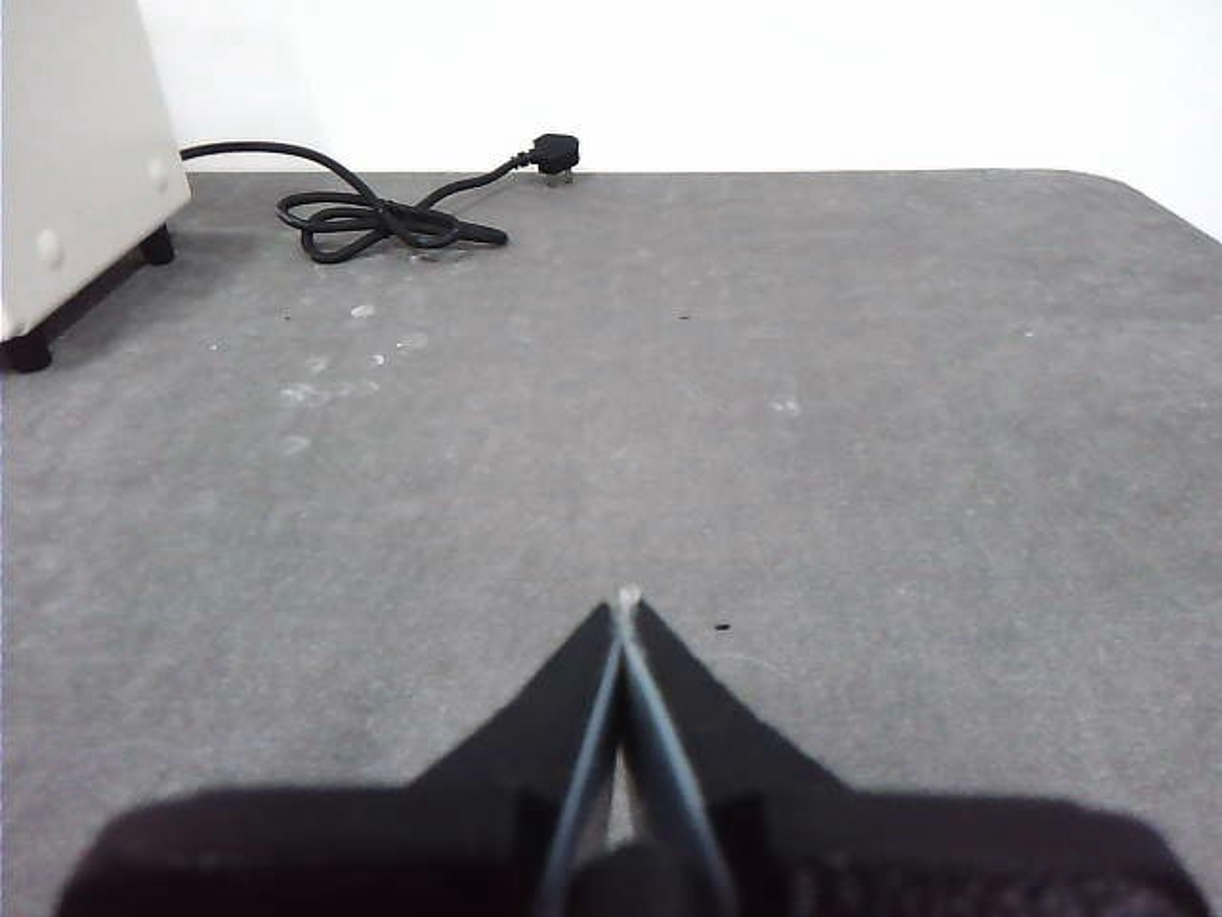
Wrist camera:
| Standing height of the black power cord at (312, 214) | 3.1 centimeters |
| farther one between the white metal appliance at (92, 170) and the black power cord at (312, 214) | the black power cord |
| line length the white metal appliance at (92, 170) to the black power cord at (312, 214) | 13.1 centimeters |
